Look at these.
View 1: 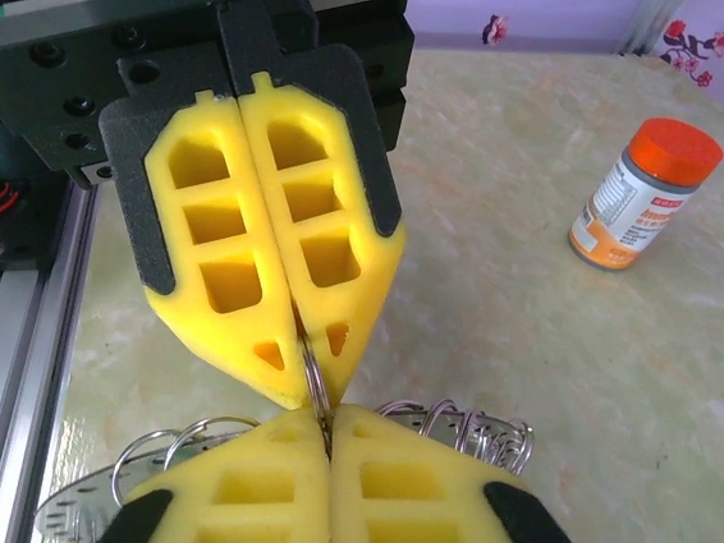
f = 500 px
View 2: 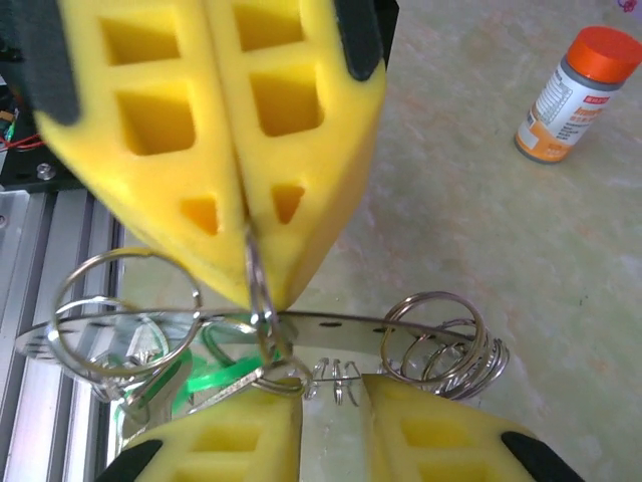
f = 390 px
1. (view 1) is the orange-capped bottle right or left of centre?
right
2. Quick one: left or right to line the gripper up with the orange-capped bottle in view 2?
right
